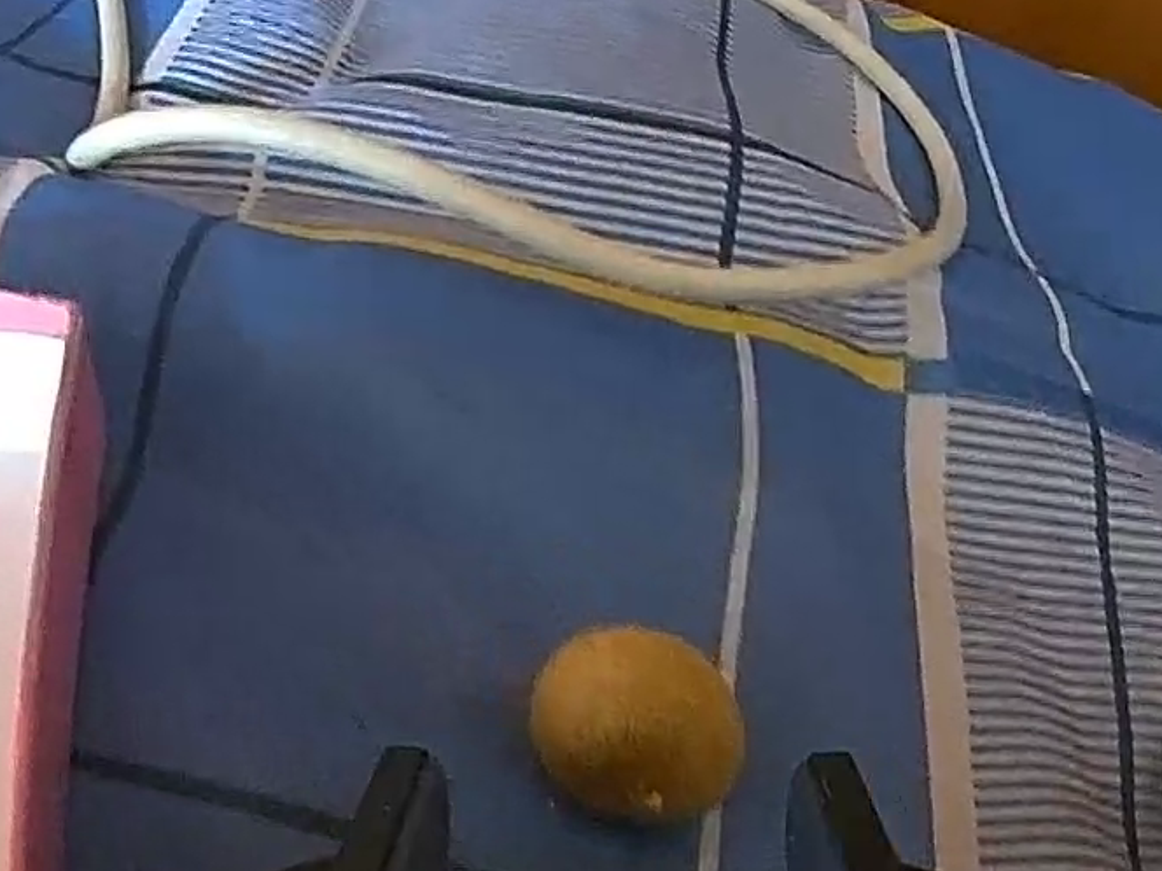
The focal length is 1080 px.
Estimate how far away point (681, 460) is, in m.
0.17
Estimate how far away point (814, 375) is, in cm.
18.9
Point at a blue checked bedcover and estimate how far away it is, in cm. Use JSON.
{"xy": [1005, 527], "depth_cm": 18.6}
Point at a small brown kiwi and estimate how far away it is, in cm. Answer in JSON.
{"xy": [636, 716], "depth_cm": 13.4}
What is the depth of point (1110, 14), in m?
0.30
